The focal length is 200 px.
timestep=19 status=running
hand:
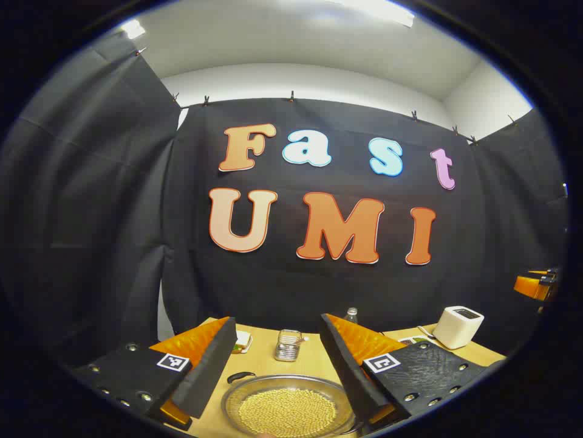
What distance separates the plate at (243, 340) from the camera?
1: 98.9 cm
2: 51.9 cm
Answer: 2
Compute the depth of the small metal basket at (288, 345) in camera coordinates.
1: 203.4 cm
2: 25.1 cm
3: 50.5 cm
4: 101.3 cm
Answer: 3
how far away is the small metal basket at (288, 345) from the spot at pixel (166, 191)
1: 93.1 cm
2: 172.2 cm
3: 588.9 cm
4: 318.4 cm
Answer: 1
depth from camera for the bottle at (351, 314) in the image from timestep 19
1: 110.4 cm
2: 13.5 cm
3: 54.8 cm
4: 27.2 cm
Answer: 3
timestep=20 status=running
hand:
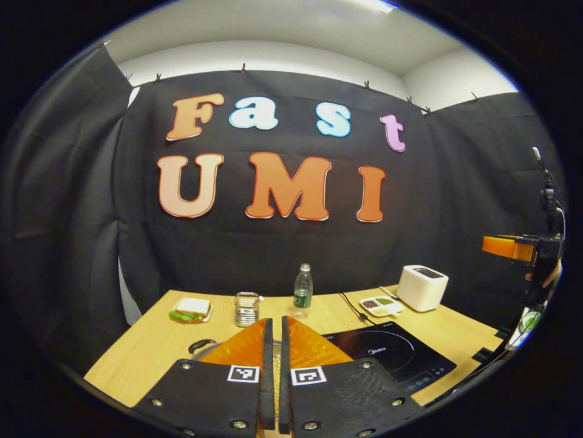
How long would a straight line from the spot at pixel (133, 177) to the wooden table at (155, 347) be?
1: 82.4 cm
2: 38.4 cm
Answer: 1
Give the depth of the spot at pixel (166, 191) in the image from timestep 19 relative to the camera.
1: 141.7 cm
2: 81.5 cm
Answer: 2
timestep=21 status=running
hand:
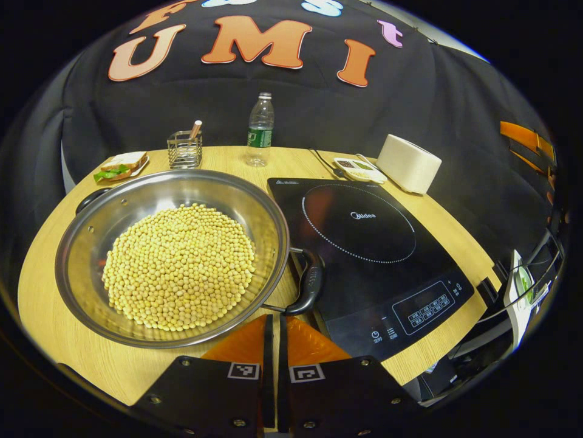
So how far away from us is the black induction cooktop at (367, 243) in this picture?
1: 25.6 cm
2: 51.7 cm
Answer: 1
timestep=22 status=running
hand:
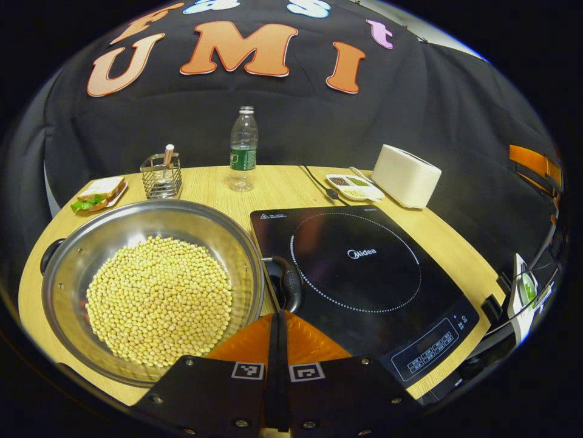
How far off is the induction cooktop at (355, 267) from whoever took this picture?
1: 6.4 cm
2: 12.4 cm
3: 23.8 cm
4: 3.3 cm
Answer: 3
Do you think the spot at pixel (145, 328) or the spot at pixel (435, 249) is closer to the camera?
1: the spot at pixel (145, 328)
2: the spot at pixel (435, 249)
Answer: 1
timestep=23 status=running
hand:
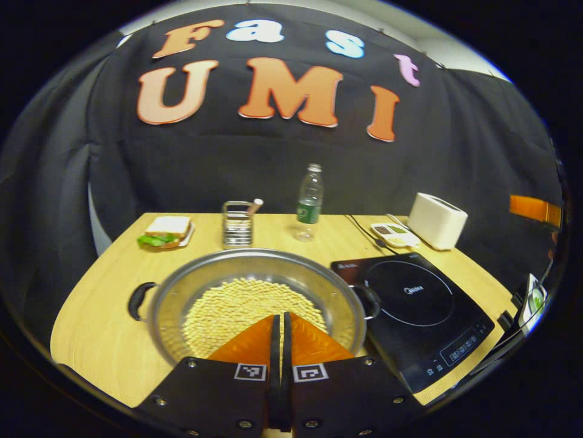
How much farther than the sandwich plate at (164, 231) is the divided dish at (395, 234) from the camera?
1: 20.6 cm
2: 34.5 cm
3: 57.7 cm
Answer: 1
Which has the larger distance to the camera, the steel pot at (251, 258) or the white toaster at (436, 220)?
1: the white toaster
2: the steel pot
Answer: 1
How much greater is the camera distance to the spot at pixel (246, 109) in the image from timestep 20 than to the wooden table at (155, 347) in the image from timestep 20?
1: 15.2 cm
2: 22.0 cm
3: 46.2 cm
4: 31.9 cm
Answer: 3
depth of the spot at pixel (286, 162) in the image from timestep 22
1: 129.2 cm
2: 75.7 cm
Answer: 2
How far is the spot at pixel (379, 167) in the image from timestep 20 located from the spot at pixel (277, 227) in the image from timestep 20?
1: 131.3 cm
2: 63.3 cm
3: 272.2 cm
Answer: 2
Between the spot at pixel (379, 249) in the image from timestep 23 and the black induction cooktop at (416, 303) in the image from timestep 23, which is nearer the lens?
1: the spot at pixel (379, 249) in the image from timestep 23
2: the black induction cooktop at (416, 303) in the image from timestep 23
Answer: 2
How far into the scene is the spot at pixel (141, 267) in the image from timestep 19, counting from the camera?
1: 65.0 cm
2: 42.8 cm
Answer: 1
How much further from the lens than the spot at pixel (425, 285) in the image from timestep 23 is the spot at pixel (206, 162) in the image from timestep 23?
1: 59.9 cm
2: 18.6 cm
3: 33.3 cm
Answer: 3
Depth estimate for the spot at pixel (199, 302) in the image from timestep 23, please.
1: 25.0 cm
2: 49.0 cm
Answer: 1
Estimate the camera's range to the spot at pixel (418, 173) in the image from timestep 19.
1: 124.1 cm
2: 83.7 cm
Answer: 2
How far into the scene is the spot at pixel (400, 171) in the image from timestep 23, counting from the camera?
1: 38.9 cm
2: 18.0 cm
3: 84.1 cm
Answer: 3
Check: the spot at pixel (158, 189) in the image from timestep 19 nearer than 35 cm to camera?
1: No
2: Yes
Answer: 1
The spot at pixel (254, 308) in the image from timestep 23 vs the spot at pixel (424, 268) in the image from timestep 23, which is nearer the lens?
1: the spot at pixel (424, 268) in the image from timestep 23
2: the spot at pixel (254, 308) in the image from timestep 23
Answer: 2
